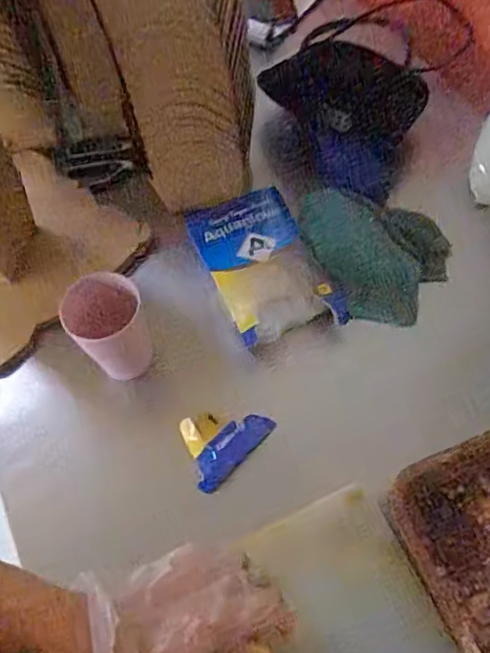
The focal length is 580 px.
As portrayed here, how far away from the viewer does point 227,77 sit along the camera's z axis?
21.77 inches

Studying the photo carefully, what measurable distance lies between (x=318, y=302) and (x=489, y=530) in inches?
10.28

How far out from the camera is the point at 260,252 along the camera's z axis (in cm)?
62.4

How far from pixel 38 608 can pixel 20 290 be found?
386 mm

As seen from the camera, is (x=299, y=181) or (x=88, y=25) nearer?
(x=88, y=25)

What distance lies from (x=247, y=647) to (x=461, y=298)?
0.550m

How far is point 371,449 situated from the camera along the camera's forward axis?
892 millimetres

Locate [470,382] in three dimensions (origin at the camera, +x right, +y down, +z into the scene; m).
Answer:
(0.333, 0.083, 0.845)

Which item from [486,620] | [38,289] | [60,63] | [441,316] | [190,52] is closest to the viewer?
[486,620]

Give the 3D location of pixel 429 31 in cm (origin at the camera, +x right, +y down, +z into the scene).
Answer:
(26.0, -41.8, 81.6)

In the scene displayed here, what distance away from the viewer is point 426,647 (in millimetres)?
449

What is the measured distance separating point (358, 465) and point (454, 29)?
64.5 centimetres

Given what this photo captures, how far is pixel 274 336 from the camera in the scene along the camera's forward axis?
0.590 meters

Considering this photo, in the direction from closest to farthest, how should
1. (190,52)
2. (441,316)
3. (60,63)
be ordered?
1. (190,52)
2. (60,63)
3. (441,316)

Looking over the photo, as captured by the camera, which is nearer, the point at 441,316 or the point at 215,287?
the point at 215,287

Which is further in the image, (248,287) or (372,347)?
(372,347)

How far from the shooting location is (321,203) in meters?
0.641

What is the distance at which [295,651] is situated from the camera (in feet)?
1.485

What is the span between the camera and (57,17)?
531 millimetres

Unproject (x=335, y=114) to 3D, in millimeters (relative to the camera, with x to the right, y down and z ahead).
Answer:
(108, -253, 692)

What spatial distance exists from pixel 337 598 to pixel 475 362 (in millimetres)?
482

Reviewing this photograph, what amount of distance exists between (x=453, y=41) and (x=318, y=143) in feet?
0.913

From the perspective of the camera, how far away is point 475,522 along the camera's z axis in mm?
498
